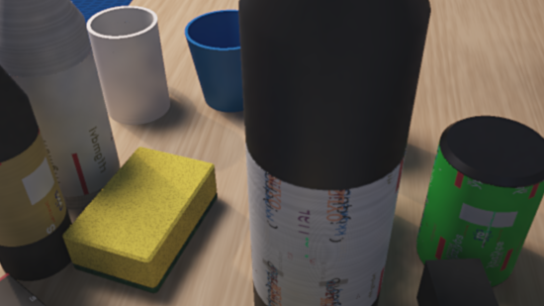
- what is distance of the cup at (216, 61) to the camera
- Roughly 56 cm
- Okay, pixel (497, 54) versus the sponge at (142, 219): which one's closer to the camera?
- The sponge at (142, 219)
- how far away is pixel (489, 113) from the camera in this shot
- Roughly 60 cm
